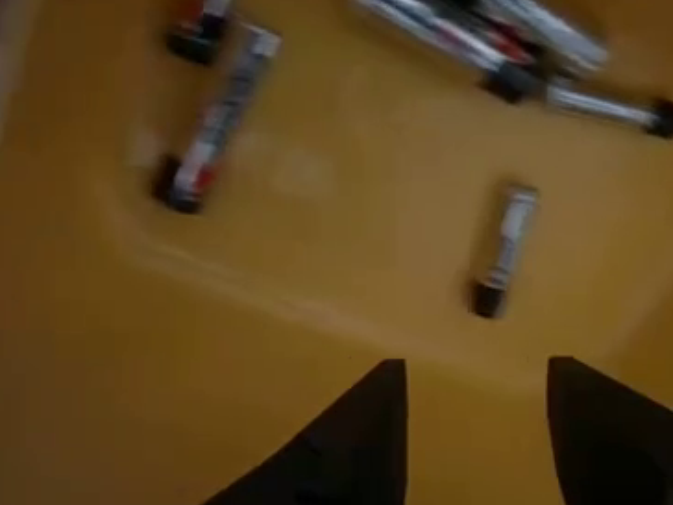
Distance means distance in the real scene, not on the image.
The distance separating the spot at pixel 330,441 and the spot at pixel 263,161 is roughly 103 mm.
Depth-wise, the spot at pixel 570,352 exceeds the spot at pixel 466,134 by 35 mm.
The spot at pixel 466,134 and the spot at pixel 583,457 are 103 mm apart.
